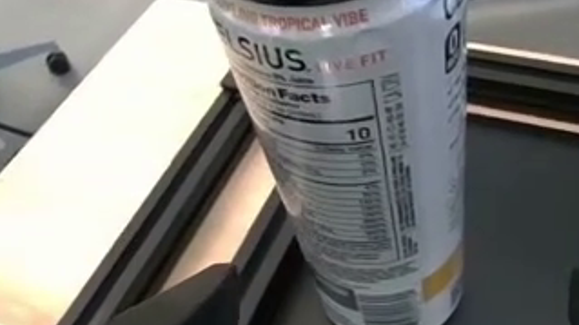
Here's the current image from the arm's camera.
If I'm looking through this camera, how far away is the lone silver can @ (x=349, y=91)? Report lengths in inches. Approx. 4.7 in
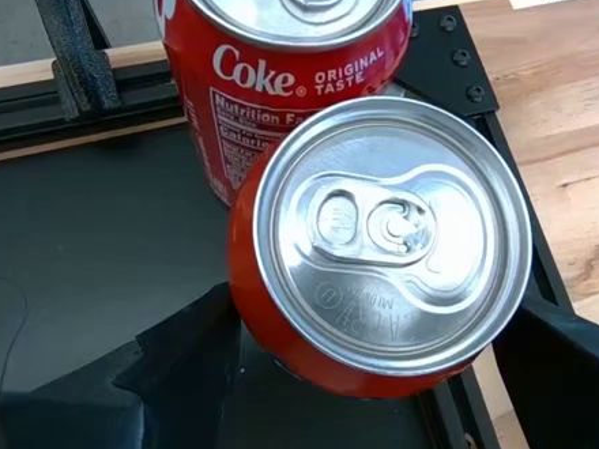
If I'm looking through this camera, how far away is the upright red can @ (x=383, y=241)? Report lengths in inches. Approx. 3.2 in
